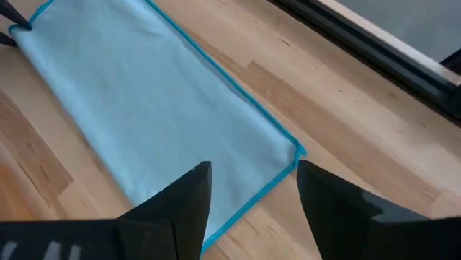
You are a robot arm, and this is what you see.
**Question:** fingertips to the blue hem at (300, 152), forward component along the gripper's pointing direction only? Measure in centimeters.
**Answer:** That'd be 12.6 cm.

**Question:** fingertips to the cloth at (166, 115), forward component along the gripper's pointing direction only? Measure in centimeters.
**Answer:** That'd be 17.3 cm.

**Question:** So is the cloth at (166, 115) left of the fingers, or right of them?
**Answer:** My answer: left.

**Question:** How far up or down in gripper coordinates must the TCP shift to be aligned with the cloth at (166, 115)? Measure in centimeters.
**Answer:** Shift 2.5 cm down.

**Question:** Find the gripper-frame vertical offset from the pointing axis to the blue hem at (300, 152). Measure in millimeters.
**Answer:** Go 51 mm down.

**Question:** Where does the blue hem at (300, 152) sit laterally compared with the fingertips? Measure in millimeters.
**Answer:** Around 59 mm right.

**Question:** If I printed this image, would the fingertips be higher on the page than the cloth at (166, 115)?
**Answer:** No.

